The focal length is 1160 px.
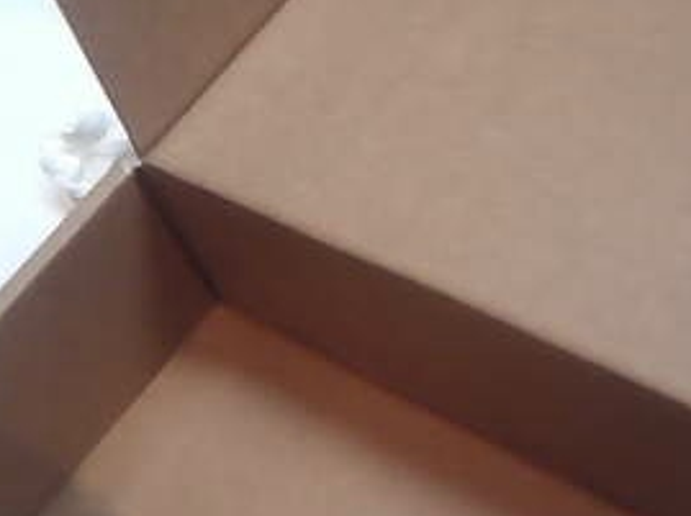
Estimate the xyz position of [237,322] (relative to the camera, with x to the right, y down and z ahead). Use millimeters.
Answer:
(-31, 18, 334)

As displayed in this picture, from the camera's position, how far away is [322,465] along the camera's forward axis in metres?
0.298

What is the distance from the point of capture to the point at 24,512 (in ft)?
1.016

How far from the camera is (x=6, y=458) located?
29.8 centimetres

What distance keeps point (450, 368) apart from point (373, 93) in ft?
0.229

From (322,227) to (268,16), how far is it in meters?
0.072

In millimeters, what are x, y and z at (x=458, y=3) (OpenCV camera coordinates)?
(28, -63, 298)

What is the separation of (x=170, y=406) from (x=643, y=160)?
0.481ft

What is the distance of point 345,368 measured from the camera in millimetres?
314

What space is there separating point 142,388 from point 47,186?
93 mm

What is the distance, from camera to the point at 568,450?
0.867 ft

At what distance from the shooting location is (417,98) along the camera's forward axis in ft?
0.927

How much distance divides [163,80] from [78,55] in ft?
0.455

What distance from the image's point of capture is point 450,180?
0.867 ft

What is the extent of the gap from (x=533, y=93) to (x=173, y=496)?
0.138 meters

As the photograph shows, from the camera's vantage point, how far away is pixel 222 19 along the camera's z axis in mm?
300

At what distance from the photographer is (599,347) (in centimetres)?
22.8

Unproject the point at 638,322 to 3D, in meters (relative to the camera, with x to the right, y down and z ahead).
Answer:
(0.058, 0.013, 0.230)
